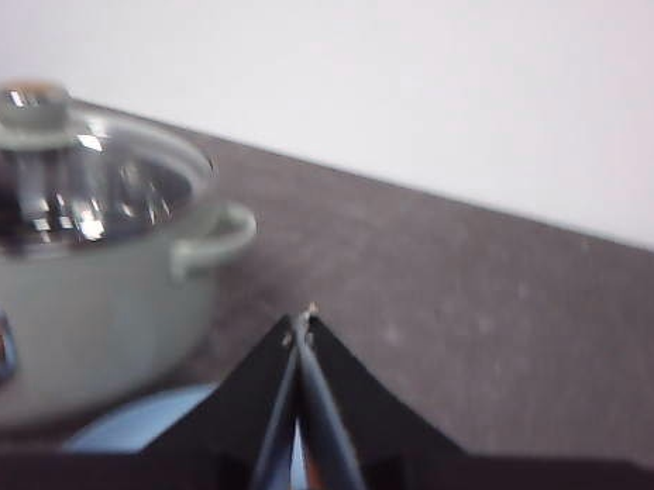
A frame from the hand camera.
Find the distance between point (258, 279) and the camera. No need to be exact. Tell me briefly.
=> It's about 23 inches away.
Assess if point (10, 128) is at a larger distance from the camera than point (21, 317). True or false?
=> True
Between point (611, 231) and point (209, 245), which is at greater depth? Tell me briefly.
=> Point (611, 231) is the more distant one.
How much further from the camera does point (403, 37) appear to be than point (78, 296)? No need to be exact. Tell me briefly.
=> 17 inches farther.
